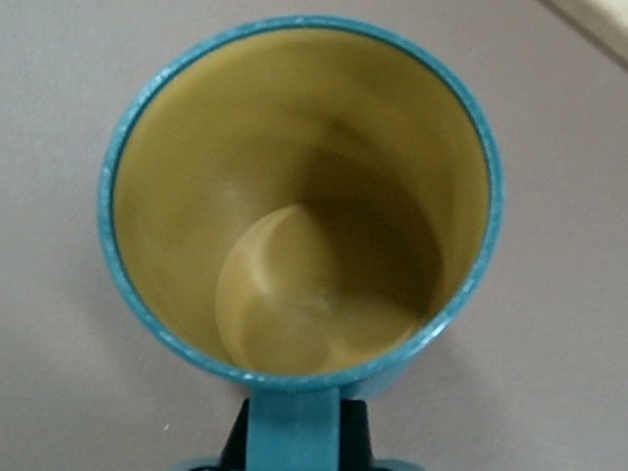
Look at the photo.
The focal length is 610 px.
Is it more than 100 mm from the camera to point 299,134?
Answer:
Yes
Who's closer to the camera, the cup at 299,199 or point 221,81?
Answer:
Looks like point 221,81.
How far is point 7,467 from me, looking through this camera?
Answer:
Roughly 20.5 cm from the viewpoint.
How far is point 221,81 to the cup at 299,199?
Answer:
Roughly 6.0 cm.
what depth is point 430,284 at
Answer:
That's 18.3 cm.
